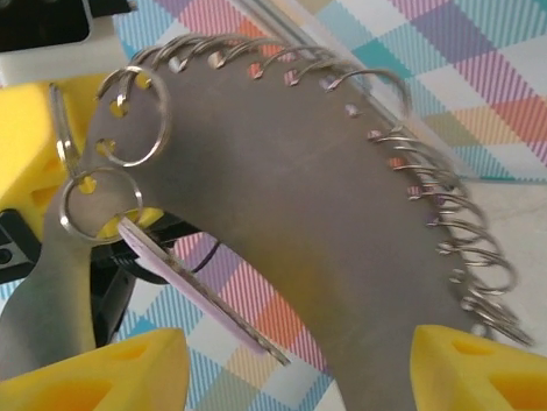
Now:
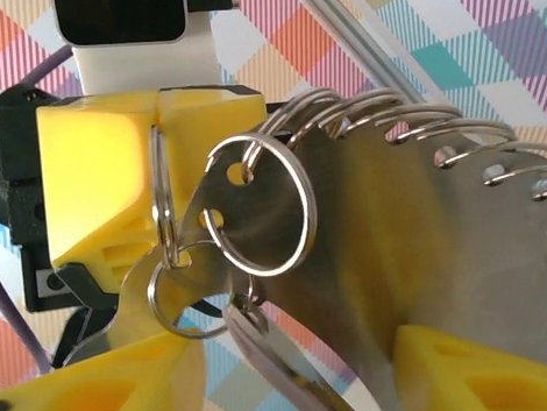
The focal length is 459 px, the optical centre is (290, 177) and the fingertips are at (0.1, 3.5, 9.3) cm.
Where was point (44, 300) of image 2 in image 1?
out of view
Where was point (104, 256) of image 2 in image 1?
[33, 201]
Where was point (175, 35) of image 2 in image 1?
[82, 36]
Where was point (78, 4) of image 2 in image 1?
out of view
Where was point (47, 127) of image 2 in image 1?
out of view
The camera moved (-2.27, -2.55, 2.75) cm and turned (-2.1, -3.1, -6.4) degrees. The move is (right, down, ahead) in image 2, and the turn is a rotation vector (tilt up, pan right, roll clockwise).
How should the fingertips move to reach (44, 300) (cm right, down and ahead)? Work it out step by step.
Same point in image 1: out of view, so can't triangulate
Estimated depth ≈ 14.8 cm
Right of the camera = (x − centre x) × depth ÷ focal length = (44 − 290) × 14.8 ÷ 459 = -7.9 cm
Down from the camera = (y − centre y) × depth ÷ focal length = (300 − 177) × 14.8 ÷ 459 = 4.0 cm
From the fingertips = (right, down, depth) − fingertips = (-7.9, 4.0, 14.8) − (0.1, 3.5, 9.3) = (-8.0, 0.5, 5.5) cm
Between the fingers? no
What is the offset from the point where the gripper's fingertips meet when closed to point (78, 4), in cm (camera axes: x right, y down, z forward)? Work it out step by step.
Same point in image 1: out of view, so can't triangulate
Estimated depth ≈ 14.3 cm
Right of the camera = (x − centre x) × depth ÷ focal length = (78 − 290) × 14.3 ÷ 459 = -6.6 cm
Down from the camera = (y − centre y) × depth ÷ focal length = (4 − 177) × 14.3 ÷ 459 = -5.4 cm
From the fingertips = (right, down, depth) − fingertips = (-6.6, -5.4, 14.3) − (0.1, 3.5, 9.3) = (-6.7, -8.9, 5.0) cm
Between the fingers? no
